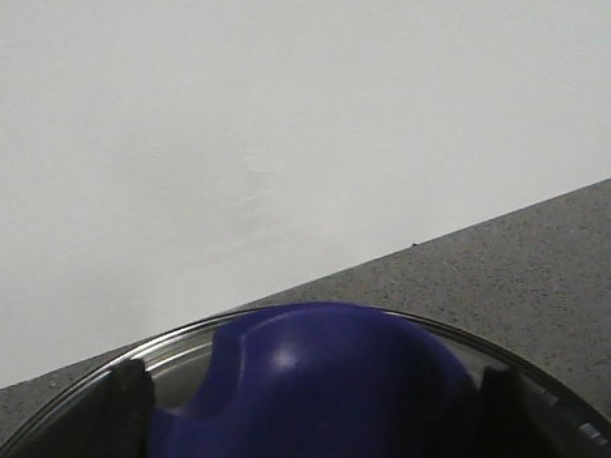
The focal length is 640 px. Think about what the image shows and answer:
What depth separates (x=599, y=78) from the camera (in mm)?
538

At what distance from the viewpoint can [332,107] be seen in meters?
0.415

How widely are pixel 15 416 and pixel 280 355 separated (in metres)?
0.291

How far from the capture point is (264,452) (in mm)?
123

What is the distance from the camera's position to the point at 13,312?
371 millimetres

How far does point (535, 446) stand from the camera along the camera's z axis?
87 millimetres

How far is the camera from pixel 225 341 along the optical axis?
136mm

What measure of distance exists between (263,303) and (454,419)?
34.6cm

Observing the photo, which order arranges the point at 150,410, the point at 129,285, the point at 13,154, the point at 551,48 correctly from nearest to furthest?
the point at 150,410 < the point at 13,154 < the point at 129,285 < the point at 551,48

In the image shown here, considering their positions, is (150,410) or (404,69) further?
(404,69)

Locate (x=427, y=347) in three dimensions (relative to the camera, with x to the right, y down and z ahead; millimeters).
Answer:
(25, 24, 131)

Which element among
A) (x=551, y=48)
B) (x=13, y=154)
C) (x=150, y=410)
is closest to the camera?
(x=150, y=410)

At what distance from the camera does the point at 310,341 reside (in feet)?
0.456

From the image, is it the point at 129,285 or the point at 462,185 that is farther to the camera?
the point at 462,185

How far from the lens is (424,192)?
0.497m

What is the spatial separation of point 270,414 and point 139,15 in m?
0.259

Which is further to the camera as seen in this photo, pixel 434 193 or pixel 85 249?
pixel 434 193

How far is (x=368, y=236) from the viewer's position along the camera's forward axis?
48.9 cm

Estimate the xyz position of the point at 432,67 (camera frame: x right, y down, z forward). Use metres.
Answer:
(0.087, -0.111, 0.441)

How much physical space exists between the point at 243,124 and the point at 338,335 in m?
0.267

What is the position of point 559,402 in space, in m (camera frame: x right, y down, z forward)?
(0.069, 0.047, 0.175)

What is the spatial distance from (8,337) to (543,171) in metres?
0.435

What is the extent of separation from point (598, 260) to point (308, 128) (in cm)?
25.4
